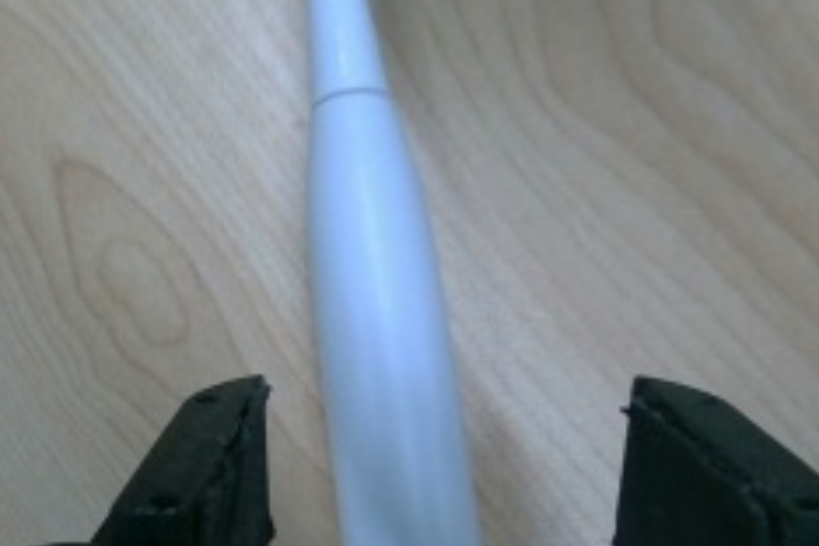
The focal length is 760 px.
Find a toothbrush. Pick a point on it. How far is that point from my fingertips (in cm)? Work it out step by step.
Where the fingertips would meet: at (440, 428), depth ≈ 11.2 cm
Toothbrush: at (400, 449), depth ≈ 13.1 cm
Forward = object depth - fingertip depth = 13.1 - 11.2 = 1.9 cm
Right of the fingertips ≈ -0.5 cm
Down from the fingertips ≈ 0.5 cm
Total distance = √(forward² + right² + down²) = √(1.9² + (-0.5)² + 0.5²) = 2.0 cm
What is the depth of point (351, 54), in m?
0.143
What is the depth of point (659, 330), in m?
0.154
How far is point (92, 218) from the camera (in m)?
0.153
